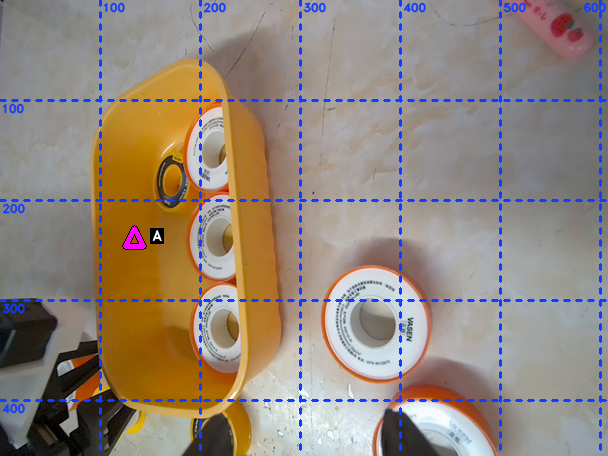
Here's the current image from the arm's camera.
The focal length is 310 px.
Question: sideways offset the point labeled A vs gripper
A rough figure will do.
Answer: Left: 176 millimetres

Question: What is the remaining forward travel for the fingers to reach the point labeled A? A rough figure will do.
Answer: 221 millimetres

